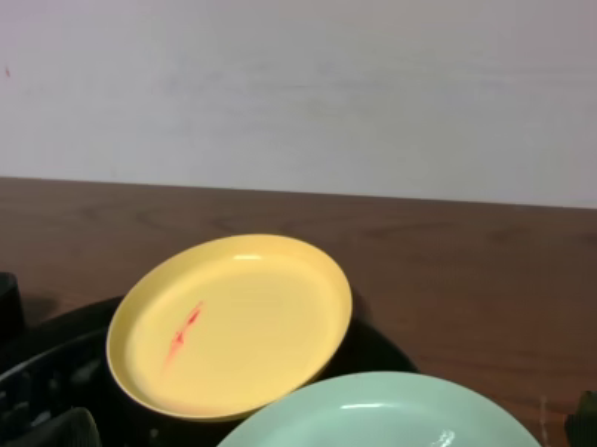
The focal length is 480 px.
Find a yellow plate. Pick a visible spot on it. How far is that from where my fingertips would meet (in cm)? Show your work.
Where the fingertips would meet: pixel (320, 441), depth ≈ 9.5 cm
Yellow plate: pixel (228, 327), depth ≈ 36.9 cm
Forward = object depth - fingertip depth = 36.9 - 9.5 = 27.4 cm
Right of the fingertips ≈ -7.1 cm
Down from the fingertips ≈ 1.4 cm
Total distance = sqrt(forward^2 + right^2 + down^2) = sqrt(27.4^2 + (-7.1)^2 + 1.4^2) = 28.3 cm
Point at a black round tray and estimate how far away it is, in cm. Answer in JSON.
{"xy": [156, 446], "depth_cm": 29.4}
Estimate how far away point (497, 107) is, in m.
0.53
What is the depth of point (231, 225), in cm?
57.1
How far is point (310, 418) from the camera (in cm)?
28.7
